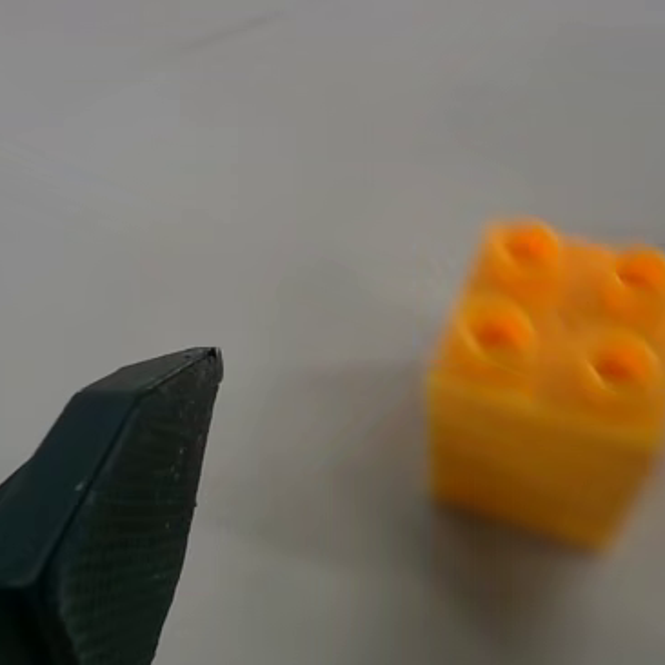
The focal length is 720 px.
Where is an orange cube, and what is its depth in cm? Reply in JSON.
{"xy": [564, 344], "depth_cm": 10.2}
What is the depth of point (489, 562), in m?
0.114
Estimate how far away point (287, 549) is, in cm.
11.1
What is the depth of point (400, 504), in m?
0.118
